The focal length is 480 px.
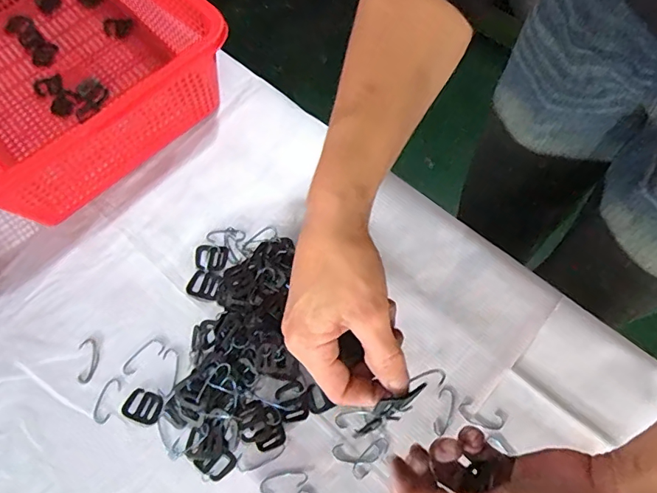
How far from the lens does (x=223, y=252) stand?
0.469 meters

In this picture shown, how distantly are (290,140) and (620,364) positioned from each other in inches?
14.97

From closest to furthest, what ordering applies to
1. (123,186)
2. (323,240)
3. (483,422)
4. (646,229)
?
1. (323,240)
2. (483,422)
3. (646,229)
4. (123,186)

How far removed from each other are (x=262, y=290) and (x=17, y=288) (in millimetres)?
236

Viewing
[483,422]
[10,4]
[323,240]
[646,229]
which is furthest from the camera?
[10,4]

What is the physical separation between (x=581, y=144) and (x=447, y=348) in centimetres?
28.0

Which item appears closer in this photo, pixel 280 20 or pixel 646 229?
pixel 646 229

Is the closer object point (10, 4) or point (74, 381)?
point (74, 381)

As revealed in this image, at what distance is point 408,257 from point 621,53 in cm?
23.5

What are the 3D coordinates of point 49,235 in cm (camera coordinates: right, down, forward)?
(-27.9, -1.1, 48.0)

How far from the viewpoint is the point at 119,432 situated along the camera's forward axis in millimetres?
407

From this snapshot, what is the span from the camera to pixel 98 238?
476mm

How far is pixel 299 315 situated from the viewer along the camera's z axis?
26.2cm

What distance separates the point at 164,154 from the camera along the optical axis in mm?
512

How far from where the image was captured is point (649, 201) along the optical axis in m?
0.431

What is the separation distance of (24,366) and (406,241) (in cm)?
36.6

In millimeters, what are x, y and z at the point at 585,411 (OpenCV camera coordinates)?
(218, 140, 407)

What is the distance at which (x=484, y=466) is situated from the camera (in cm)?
29.6

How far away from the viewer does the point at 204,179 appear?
0.499m

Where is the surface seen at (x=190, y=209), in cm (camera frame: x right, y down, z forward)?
(-14.0, -3.8, 48.8)

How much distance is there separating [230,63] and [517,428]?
0.462 m

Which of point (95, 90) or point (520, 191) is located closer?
point (95, 90)

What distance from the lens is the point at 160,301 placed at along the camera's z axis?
0.452m
